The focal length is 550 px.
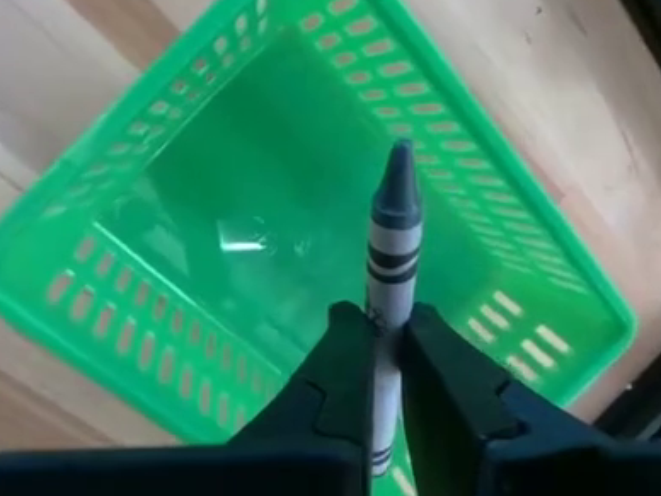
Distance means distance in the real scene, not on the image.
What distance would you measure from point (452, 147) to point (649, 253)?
135mm

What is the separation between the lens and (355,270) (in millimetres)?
203

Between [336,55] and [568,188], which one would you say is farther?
[568,188]

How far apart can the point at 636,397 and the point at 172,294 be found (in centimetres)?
21.2

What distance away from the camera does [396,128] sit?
0.178 metres

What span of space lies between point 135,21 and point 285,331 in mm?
113

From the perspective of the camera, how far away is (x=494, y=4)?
0.614 ft

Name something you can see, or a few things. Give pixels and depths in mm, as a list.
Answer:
- green basket (130, 212): 177 mm

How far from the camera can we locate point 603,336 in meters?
0.175

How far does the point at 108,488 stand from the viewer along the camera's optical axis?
3.5cm

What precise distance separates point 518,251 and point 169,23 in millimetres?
134

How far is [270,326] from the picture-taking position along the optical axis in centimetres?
20.1

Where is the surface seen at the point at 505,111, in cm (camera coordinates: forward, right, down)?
(20.1, 6.4, -5.0)

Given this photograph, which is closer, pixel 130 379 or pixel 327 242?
pixel 130 379

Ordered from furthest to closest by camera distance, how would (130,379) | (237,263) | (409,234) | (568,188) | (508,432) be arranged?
1. (568,188)
2. (237,263)
3. (130,379)
4. (409,234)
5. (508,432)

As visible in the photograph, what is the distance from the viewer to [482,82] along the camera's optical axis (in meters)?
0.195

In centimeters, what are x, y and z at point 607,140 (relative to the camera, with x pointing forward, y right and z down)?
(21.5, 11.0, -4.3)

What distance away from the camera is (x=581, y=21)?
0.197 m
